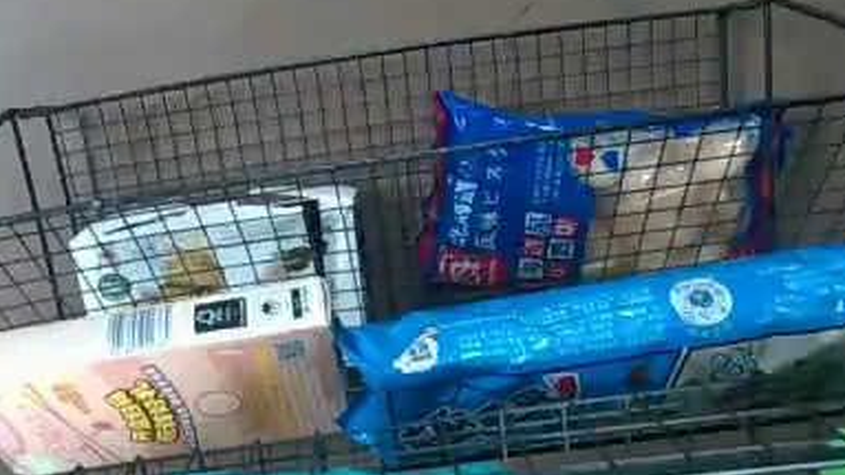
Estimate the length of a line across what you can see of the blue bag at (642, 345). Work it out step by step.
True size ≈ 4.4 cm
Edge pixels: (628, 278), (652, 390)
Size in the image = √((652 - 628)² + (390 - 278)²) = 115 px
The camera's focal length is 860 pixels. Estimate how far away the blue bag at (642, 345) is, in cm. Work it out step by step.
Distance from the camera = focal length · true size / size in the image = 860 · 4.4 / 115 = 32.9 cm
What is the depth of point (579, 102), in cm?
49.8
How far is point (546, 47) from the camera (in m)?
0.491
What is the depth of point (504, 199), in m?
0.457
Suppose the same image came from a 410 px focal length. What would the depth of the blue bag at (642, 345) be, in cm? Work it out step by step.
Distance from the camera = focal length · true size / size in the image = 410 · 4.4 / 115 = 15.7 cm
